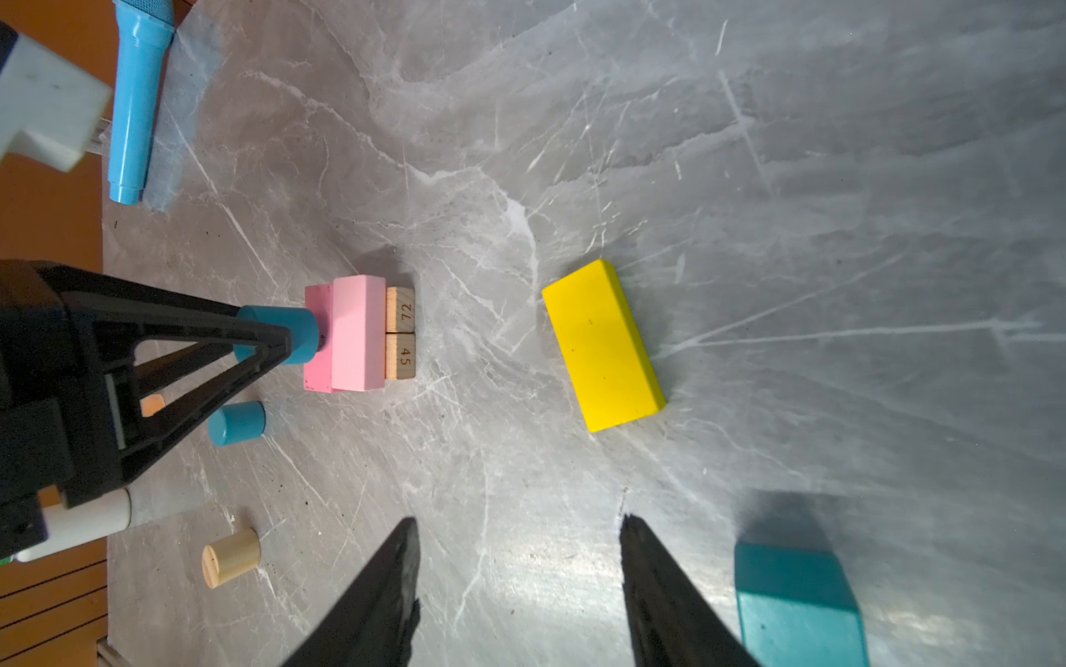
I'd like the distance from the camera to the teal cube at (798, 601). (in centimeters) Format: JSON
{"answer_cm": 10.5}
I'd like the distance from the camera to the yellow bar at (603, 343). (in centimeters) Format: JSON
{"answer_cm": 14.9}
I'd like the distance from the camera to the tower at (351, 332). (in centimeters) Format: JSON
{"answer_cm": 20.8}
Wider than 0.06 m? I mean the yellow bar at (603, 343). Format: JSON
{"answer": false}
